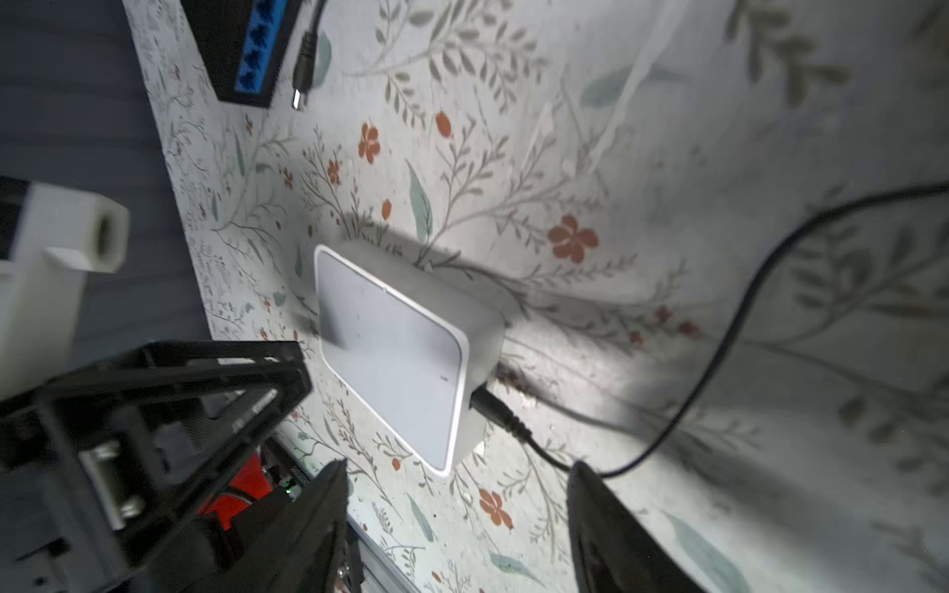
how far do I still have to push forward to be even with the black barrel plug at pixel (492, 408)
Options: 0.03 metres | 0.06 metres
0.03 metres

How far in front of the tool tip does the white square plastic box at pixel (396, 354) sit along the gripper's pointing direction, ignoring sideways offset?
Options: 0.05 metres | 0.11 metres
0.05 metres

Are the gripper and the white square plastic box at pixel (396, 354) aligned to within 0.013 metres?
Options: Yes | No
No

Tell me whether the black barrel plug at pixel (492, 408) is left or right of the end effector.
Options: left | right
right

